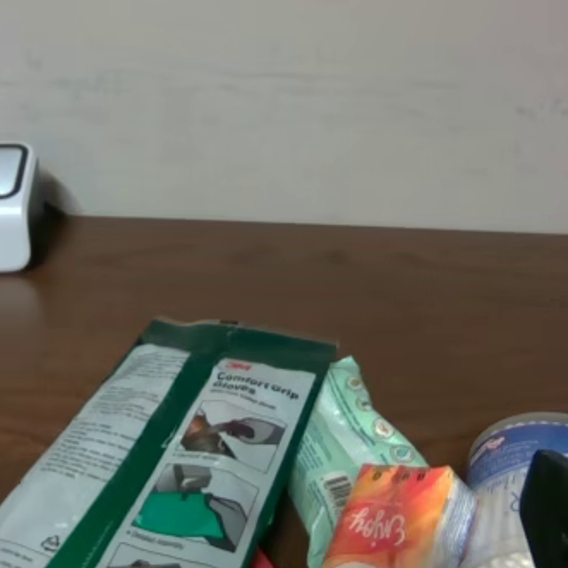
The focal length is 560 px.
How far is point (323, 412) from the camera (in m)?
0.319
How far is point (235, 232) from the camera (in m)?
0.591
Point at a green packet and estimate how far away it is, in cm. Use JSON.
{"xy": [131, 520], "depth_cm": 25.6}
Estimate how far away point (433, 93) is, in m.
0.546
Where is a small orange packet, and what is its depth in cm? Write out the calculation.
Pixel: (405, 520)
Opposite edges: (333, 536), (467, 536)
Apparent span = 467 - 333 = 134 px
Actual span ≈ 5.5 cm
Depth = focal length * actual span / apparent span = 560 * 5.5 / 134 = 23.0 cm
